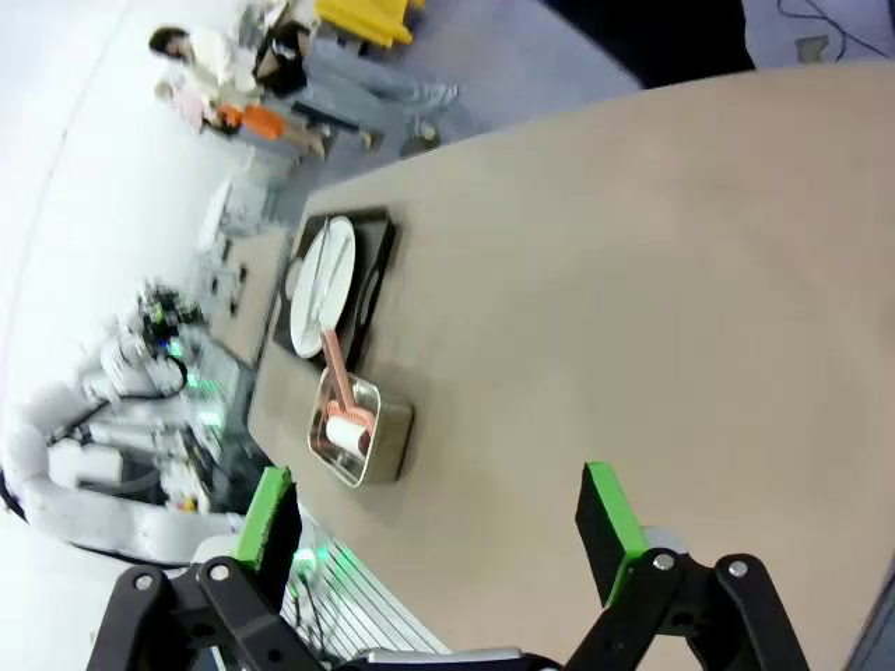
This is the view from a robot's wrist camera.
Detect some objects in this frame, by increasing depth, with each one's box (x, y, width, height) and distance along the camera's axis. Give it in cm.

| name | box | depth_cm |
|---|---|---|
| metal square container | [308, 368, 106, 120] | 58.4 |
| white cylinder | [326, 417, 43, 44] | 63.1 |
| black tray | [273, 207, 123, 163] | 79.8 |
| white plate | [289, 217, 66, 141] | 91.0 |

